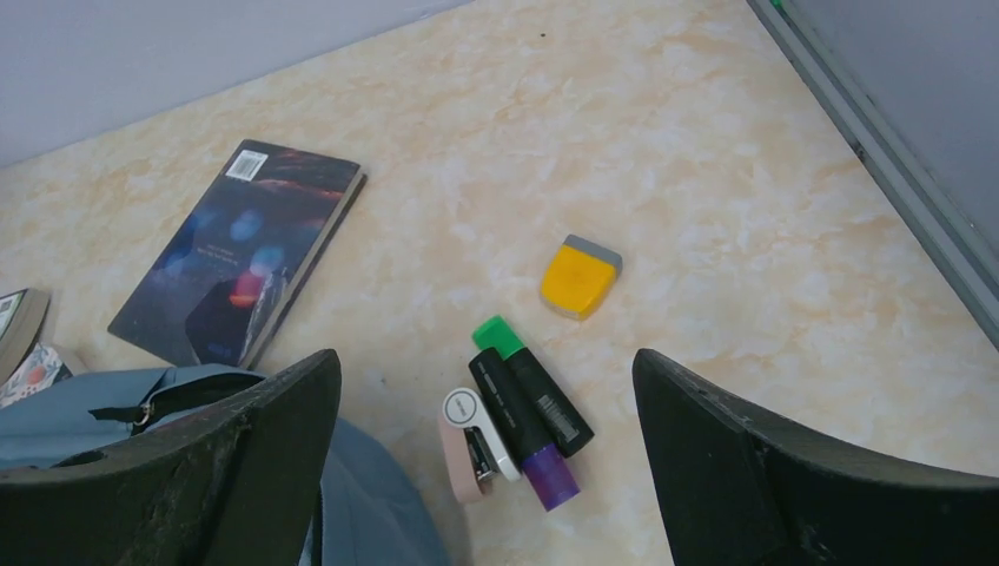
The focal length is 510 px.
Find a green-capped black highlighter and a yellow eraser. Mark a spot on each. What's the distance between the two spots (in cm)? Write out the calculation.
Green-capped black highlighter: pixel (494, 335), depth: about 35.4 cm
Yellow eraser: pixel (584, 270), depth: about 35.4 cm
Offset across the image: about 7.7 cm
Depth offset = 35.4 - 35.4 = 0.0 cm
Straight-line distance = sqrt(offset across the image^2 + depth offset^2) = sqrt(7.7^2 + 0.0^2) = 7.7 cm
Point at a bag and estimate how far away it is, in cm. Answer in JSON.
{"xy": [101, 407], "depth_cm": 33.5}
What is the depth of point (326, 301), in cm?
41.9
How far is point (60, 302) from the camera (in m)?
0.49
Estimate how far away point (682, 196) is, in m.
0.39
